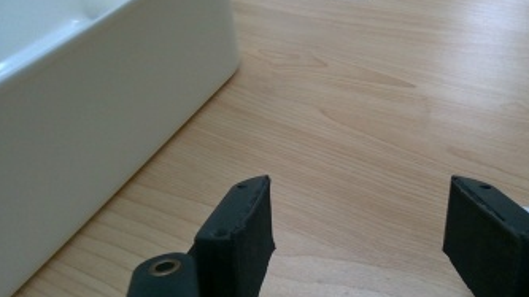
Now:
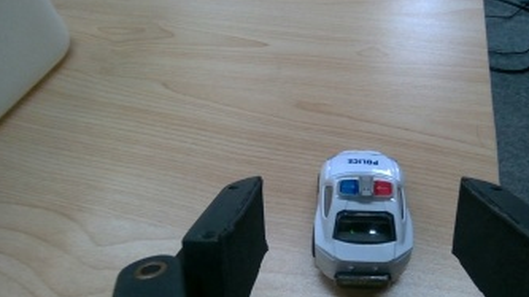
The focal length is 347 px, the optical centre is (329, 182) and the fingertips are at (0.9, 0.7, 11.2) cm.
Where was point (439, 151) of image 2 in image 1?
out of view
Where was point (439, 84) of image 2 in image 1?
out of view
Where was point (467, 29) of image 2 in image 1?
out of view
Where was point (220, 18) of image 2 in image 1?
[367, 54]
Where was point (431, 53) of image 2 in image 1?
out of view
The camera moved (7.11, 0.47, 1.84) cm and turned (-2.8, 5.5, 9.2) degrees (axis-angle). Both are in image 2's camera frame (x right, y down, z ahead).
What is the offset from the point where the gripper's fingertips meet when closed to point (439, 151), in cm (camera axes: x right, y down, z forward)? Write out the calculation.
Match in image 1: out of view, so can't triangulate
Depth by eye ≈ 19.3 cm
Right of the camera = (x − centre x) × depth / focal length = (439 − 329) × 19.3 / 347 = 6.1 cm
Down from the camera = (y − centre y) × depth / focal length = (151 − 182) × 19.3 / 347 = -1.7 cm
From the fingertips = (right, down, depth) − fingertips = (6.1, -1.7, 19.3) − (0.9, 0.7, 11.2) = (5.2, -2.4, 8.1) cm
If I closed now, would that point be between the fingertips? no
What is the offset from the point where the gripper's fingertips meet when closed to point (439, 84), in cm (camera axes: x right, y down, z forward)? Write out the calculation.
Match in image 1: out of view, so can't triangulate
Depth by eye ≈ 22.1 cm
Right of the camera = (x − centre x) × depth / focal length = (439 − 329) × 22.1 / 347 = 7.0 cm
Down from the camera = (y − centre y) × depth / focal length = (84 − 182) × 22.1 / 347 = -6.2 cm
From the fingertips = (right, down, depth) − fingertips = (7.0, -6.2, 22.1) − (0.9, 0.7, 11.2) = (6.1, -6.9, 10.9) cm
If I closed now, would that point be between the fingertips? no
